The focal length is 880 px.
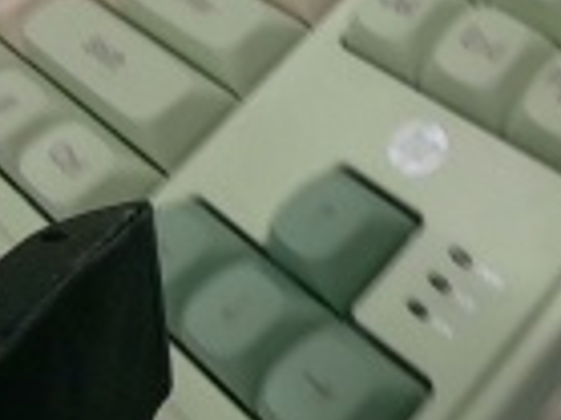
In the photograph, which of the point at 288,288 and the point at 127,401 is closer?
the point at 127,401

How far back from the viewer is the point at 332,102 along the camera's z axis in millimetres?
154

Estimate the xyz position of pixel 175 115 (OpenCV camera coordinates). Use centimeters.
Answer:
(-1.7, -1.7, 16.1)

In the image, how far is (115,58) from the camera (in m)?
0.173

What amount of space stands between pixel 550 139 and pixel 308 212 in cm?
3.9

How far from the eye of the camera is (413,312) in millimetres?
128

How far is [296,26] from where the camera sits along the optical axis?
0.165 meters

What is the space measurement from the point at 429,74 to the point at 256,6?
0.040m

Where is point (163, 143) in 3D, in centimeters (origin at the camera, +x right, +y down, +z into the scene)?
(-1.9, -1.2, 16.2)

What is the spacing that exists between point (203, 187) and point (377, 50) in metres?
0.038

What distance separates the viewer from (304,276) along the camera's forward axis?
137 millimetres

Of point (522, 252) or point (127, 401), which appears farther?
point (522, 252)

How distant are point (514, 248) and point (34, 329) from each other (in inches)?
2.91

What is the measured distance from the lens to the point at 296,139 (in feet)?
0.503

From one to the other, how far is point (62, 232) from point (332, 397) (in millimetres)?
47

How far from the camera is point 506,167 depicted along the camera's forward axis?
0.133 m

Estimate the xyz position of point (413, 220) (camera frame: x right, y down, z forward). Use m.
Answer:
(0.021, 0.002, 0.136)

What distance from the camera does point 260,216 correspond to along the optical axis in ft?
0.487

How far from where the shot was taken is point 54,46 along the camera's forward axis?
181mm

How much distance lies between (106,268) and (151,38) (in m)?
0.103
